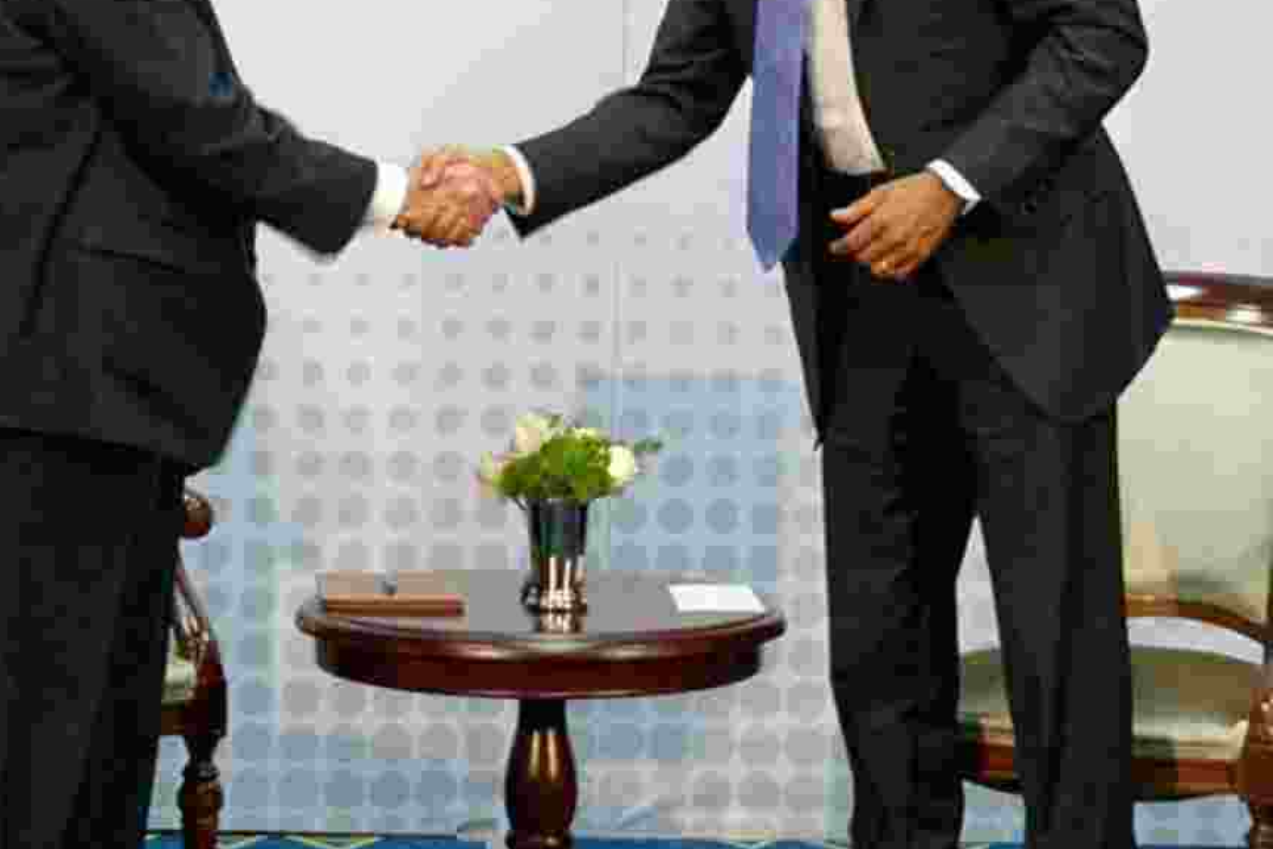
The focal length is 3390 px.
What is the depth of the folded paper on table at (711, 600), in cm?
460.5
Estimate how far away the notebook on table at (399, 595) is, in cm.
453.1
